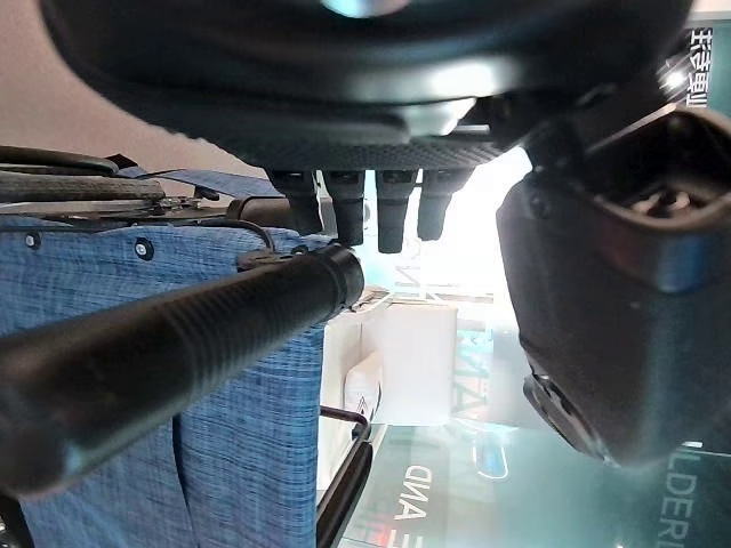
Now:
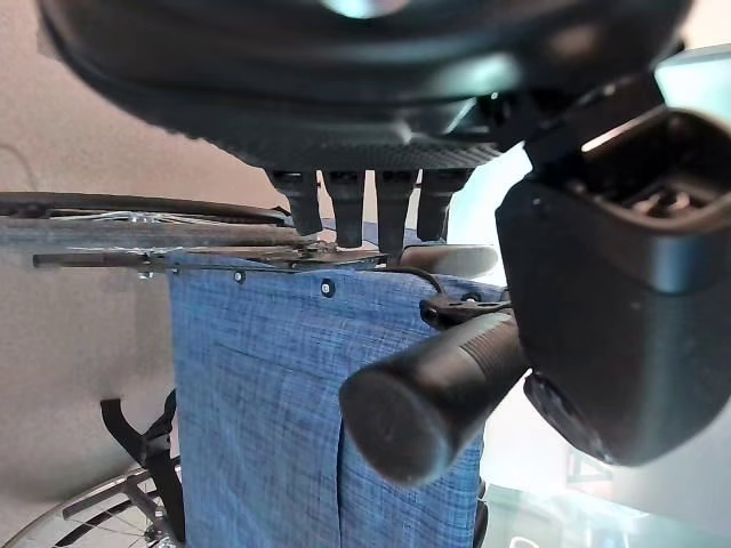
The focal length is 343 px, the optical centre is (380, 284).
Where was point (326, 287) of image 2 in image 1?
[141, 247]
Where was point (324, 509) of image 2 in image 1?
[168, 492]
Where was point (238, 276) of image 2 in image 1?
[30, 240]
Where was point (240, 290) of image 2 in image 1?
[37, 258]
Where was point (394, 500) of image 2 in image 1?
[237, 469]
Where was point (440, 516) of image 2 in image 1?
[280, 476]
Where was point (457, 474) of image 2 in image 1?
[294, 432]
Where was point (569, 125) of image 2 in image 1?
on the gripper
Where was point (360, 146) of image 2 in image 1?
on the gripper
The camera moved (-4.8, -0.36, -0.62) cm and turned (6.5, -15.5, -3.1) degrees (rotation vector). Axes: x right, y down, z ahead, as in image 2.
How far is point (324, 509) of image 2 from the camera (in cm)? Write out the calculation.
Match in image 1: (168, 492)
Lens distortion: small
Without the rotation = (168, 492) rotated by (-6.5, 15.5, 3.1) degrees = (259, 509)
Shift in x = 259 - 324 = -65 px
Pixels from centre = 259 - 380 = -121 px
Depth = (focal length * move right - pixels from centre * move ahead) / shift = (343 * (-4.8) - (-121) * (-0.62)) / (-65) = (-1646.4 - 75.02) / (-65) = -1721.42 / (-65) = 26.5 cm
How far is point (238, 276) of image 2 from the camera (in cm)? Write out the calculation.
Match in image 1: (30, 240)
Lens distortion: small
Without the rotation = (30, 240) rotated by (-6.5, 15.5, 3.1) degrees = (185, 271)
Shift in x = 185 - 238 = -53 px
Pixels from centre = 185 - 380 = -195 px
Depth = (focal length * move right - pixels from centre * move ahead) / shift = (343 * (-4.8) - (-195) * (-0.62)) / (-53) = (-1646.4 - 120.9) / (-53) = -1767.3 / (-53) = 33.3 cm
